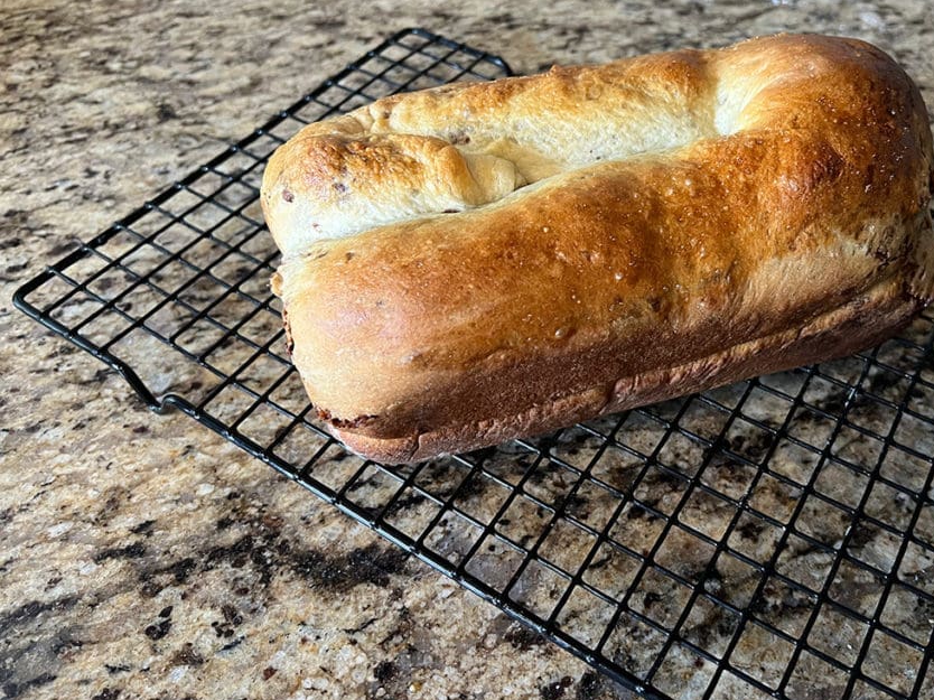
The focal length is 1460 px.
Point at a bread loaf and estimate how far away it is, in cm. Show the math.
Location: (596, 238)
Edge pixels: (285, 301), (932, 169)
Apparent size = sqrt((932 - 285)^2 + (301 - 169)^2) = 660 px
Real size: about 21.5 cm
Depth = focal length * real size / apparent size = 1460 * 21.5 / 660 = 47.6 cm
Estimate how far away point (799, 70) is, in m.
0.506
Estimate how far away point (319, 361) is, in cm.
44.8
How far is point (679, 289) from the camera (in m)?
0.461
